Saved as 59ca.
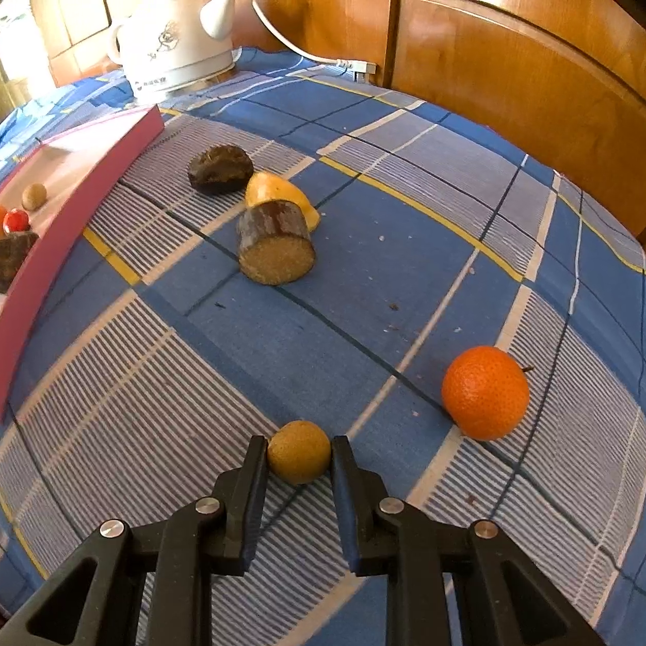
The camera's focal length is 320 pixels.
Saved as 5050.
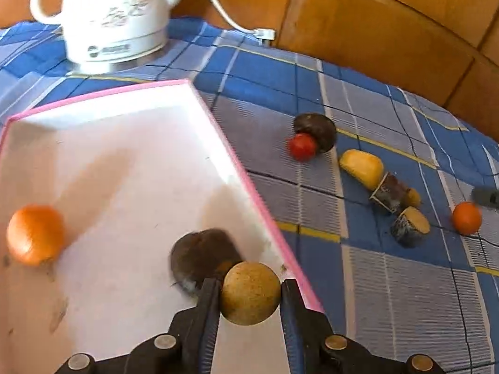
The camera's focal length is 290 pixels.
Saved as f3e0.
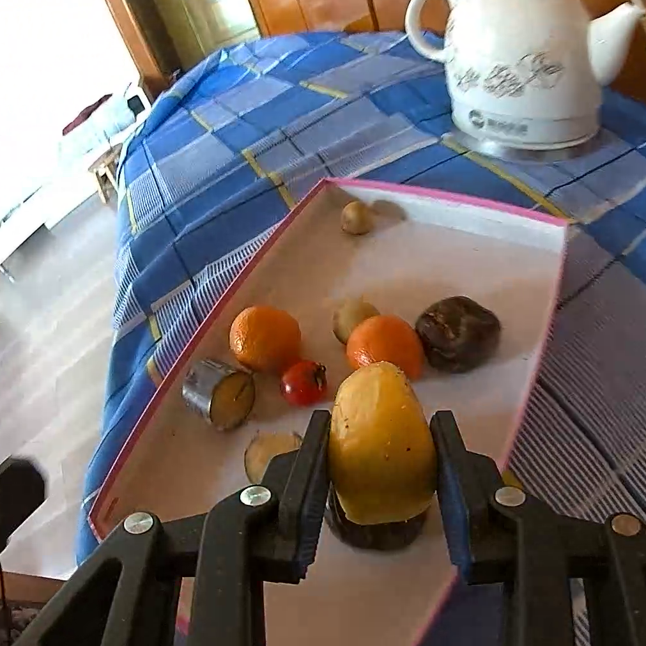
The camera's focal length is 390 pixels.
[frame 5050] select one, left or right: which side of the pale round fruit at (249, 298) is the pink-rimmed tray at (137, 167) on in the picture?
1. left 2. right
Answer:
1.
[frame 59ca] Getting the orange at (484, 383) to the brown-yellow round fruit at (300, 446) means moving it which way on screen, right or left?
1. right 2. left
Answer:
2.
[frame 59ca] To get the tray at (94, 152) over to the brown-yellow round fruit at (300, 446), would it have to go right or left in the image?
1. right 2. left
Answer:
1.
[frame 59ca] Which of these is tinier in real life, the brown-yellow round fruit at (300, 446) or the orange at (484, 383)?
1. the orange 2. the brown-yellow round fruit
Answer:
2.
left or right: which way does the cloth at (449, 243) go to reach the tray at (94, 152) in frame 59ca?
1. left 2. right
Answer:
1.
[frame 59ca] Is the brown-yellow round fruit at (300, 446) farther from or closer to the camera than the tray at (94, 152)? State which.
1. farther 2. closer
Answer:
2.
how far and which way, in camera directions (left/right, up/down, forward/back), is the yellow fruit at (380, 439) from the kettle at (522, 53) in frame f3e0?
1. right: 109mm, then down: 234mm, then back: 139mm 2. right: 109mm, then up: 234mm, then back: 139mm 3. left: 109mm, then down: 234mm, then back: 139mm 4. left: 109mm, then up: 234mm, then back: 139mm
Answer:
3.
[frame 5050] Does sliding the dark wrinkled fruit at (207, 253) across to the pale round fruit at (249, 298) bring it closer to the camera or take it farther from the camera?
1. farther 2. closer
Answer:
2.
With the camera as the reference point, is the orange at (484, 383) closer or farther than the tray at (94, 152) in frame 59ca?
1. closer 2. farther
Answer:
1.
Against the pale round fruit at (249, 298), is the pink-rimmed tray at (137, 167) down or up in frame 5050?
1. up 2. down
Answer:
1.
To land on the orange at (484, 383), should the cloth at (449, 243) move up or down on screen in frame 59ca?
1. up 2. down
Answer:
2.
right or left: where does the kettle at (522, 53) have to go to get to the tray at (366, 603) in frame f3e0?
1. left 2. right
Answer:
1.
